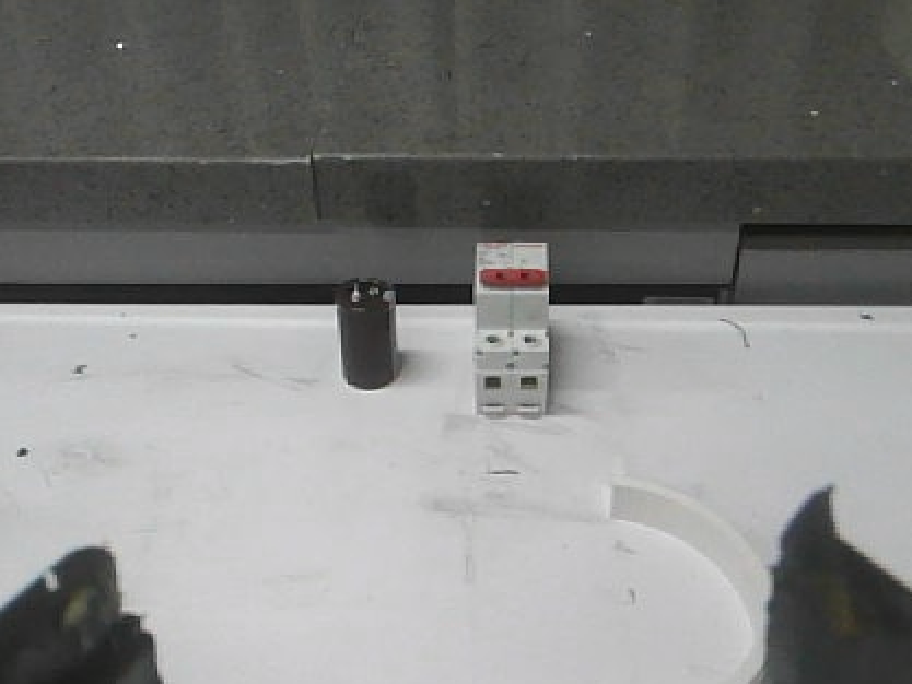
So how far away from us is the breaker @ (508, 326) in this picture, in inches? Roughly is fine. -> 20 inches.
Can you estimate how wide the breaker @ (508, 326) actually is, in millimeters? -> 36 millimeters.
